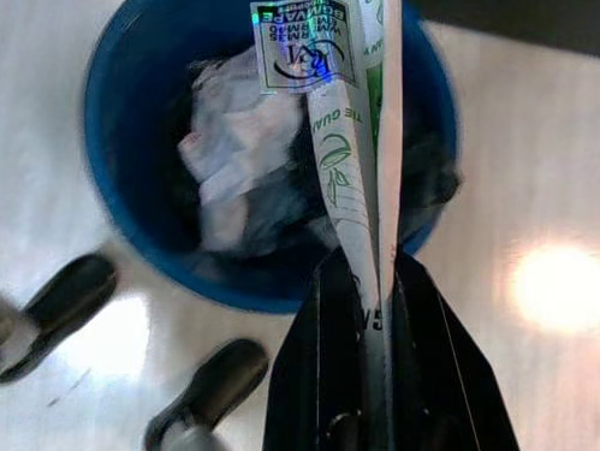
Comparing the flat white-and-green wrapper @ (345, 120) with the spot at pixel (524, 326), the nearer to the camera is the flat white-and-green wrapper @ (345, 120).
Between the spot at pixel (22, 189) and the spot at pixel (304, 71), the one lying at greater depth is the spot at pixel (22, 189).
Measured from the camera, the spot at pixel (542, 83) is 679 mm away.
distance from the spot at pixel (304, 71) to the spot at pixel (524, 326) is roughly 678 mm
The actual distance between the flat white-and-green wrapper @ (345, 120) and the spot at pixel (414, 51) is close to 334 mm.
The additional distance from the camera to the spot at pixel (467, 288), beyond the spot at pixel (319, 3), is 559 mm.
